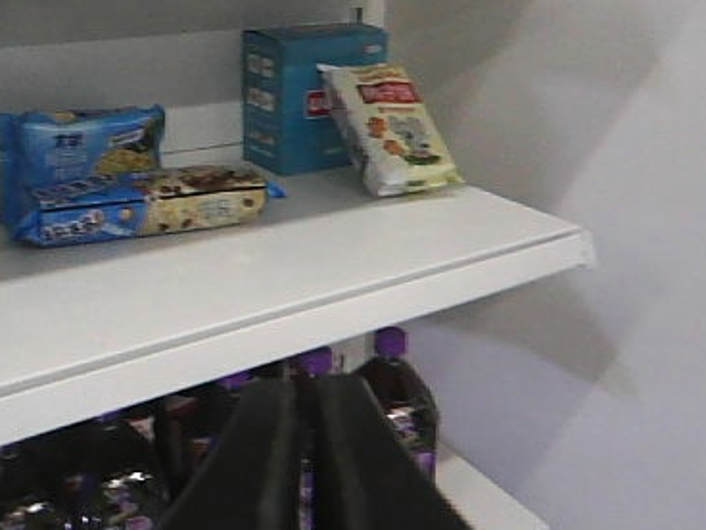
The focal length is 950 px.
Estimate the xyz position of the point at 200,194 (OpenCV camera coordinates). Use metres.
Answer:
(-0.131, -0.060, 0.807)

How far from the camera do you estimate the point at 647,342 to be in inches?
41.32

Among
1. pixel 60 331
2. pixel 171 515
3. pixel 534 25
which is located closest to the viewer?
pixel 171 515

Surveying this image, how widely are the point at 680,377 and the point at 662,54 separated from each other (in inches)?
13.19

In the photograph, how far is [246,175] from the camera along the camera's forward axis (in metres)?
0.852

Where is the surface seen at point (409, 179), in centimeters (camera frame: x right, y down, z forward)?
(5.4, -8.2, 90.9)

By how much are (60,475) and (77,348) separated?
18.5 cm

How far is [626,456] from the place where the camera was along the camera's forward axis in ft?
3.654

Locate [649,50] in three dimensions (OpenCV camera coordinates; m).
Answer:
(0.295, -0.214, 0.955)

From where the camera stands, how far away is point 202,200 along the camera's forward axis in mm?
808

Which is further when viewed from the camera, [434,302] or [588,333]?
[588,333]

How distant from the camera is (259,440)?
0.323 feet

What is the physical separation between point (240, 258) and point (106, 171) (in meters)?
0.181

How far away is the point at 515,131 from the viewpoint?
112.3 cm

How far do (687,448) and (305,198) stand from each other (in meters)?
0.491

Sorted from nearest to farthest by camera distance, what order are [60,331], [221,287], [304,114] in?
[60,331] < [221,287] < [304,114]

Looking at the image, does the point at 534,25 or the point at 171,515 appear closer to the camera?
the point at 171,515

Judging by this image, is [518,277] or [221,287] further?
[518,277]

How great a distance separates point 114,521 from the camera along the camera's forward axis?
73.8 centimetres

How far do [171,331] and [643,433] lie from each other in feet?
2.101

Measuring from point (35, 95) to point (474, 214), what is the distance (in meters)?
0.432

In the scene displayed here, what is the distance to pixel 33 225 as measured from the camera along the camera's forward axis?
74.1 cm

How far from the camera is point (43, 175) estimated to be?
82.6cm
